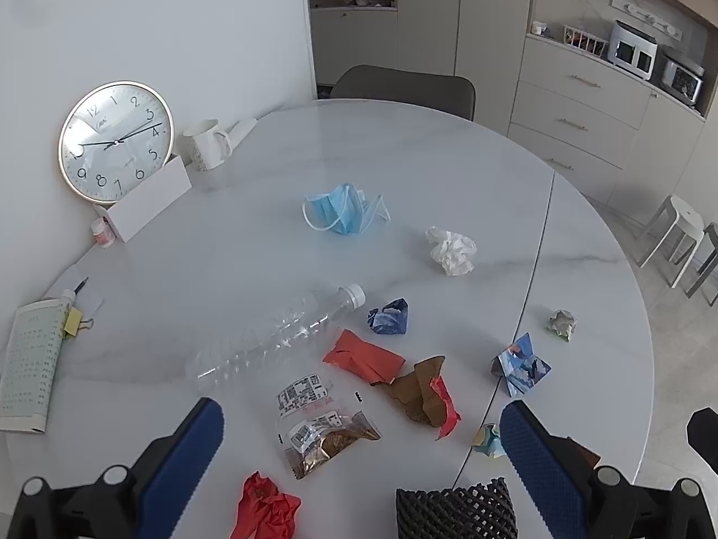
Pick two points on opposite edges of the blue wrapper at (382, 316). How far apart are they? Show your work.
True size ≈ 4.6 cm
Edges: (368, 316), (407, 316)
Apparent size = 407 - 368 = 39 px
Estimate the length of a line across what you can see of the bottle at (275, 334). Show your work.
True size ≈ 5.0 cm
Edges: (267, 318), (286, 355)
Apparent size = √((286 - 267)² + (355 - 318)²) = 42 px
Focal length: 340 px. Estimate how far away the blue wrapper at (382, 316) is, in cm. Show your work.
Distance = focal length × true size / apparent size = 340 × 4.6 / 39 = 40.1 cm
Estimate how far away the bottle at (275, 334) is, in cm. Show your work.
Distance = focal length × true size / apparent size = 340 × 5.0 / 42 = 40.5 cm
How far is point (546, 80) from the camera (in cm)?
136.5
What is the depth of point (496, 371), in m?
0.370
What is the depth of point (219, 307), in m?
0.448
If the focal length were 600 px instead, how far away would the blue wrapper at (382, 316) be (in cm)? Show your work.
Distance = focal length × true size / apparent size = 600 × 4.6 / 39 = 70.8 cm
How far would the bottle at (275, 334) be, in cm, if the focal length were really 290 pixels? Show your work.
Distance = focal length × true size / apparent size = 290 × 5.0 / 42 = 34.5 cm
